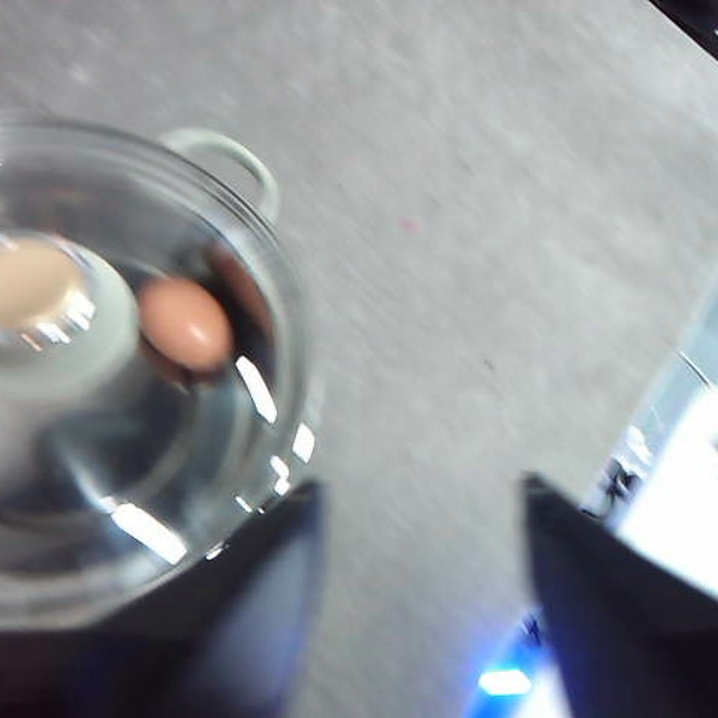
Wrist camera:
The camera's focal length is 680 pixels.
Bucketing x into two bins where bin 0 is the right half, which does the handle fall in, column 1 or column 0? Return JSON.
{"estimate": "column 1"}
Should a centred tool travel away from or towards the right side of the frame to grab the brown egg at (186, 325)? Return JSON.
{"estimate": "away from"}
